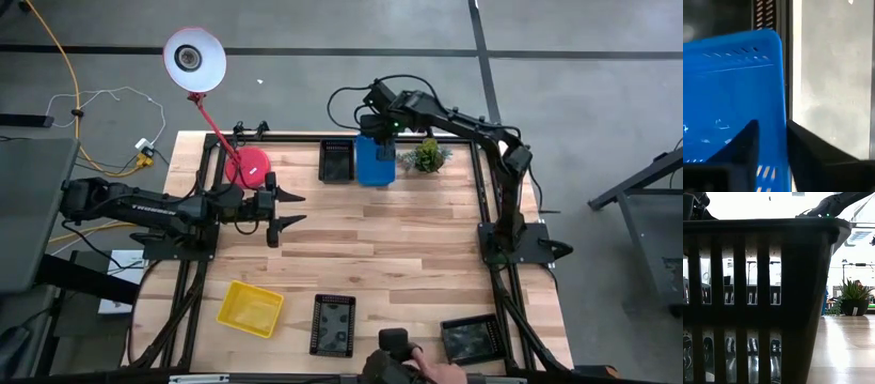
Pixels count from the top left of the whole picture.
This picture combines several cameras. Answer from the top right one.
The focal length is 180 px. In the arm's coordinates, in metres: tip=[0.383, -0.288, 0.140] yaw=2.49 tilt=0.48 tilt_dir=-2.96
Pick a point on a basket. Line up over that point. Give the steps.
Basket: pixel (721, 99)
Where the gripper would land: (730, 110)
Gap right in the image ≈ -0.026 m
Gap up in the image ≈ 0.017 m
Image right, in the arm's axes = (cos(yaw), sin(yaw)) = (cos(2.49), sin(2.49)) = (-0.795, 0.606)
Image up, in the arm's axes = (-sin(yaw), cos(yaw)) = (-0.606, -0.795)
Move = gap right × image right + gap up × image up = -0.026 × (-0.795, 0.606) + 0.017 × (-0.606, -0.795) = (0.010, -0.029) m
New position = tip + move = (0.383, -0.288) + (0.010, -0.029) = (0.393, -0.317) m
Length of the move = √(0.010² + (-0.029)²) = 0.031 m
Lined up before the move (within 0.02 m)? 0.031 ≥ 0.02, so no
